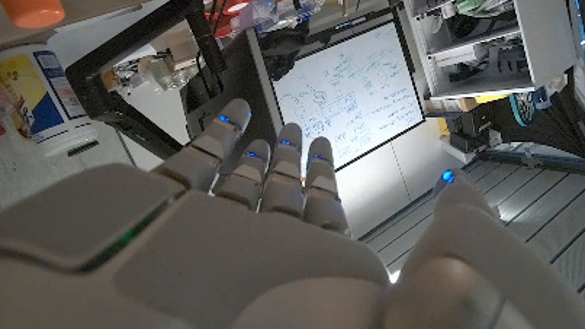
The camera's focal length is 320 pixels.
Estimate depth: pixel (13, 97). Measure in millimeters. 758 millimeters
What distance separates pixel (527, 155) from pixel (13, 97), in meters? 3.061 meters
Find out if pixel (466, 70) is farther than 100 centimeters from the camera yes
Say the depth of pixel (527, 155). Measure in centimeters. 243.9 centimeters
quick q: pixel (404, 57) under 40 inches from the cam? no
